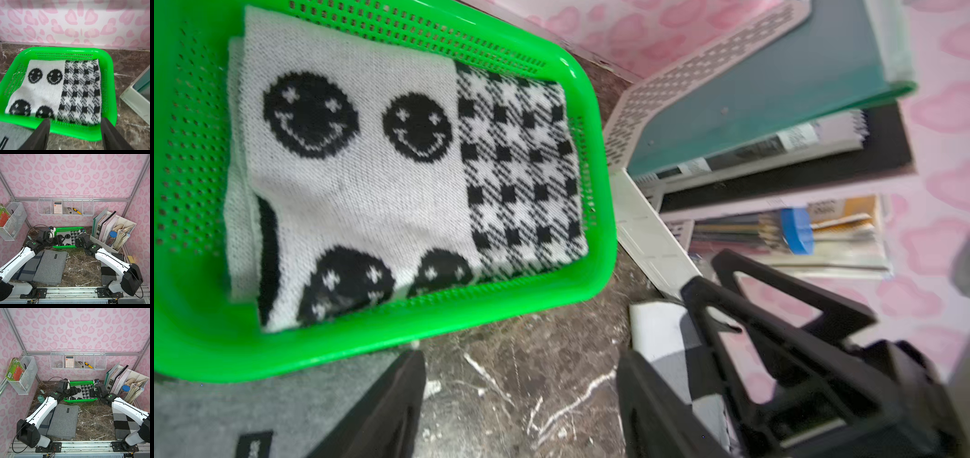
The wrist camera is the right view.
**Work out how far left or right the scarf at x=377, y=175 is from the claw.
A: 121 mm right
B: 121 mm left**
B

**How far away along the pointing direction is the scarf at x=377, y=175 from the gripper fingertips?
A: 173 mm
B: 101 mm**
A

